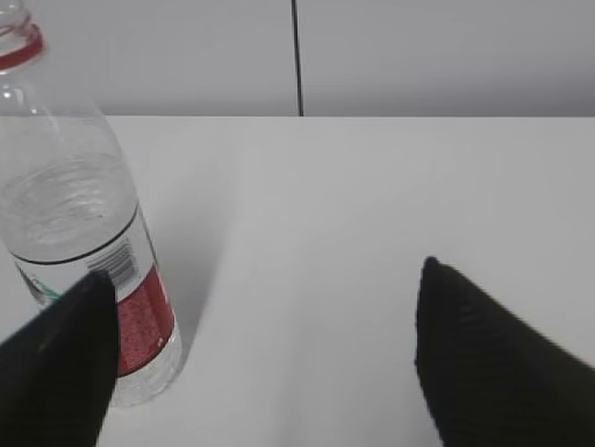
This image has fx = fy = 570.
More than 80 centimetres between the camera and the point at 213,349?
no
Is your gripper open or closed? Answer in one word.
Open
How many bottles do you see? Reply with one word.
One
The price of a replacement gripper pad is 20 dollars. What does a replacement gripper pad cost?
A replacement gripper pad costs 20 dollars.
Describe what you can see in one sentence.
A clear plastic bottle with a red and white label stands on a plain white surface, with two dark gripper fingers in the foreground.
Quick check: how far is the point at 109,291 from the bottle at 66,208? Write numbers in words.
fourteen centimetres
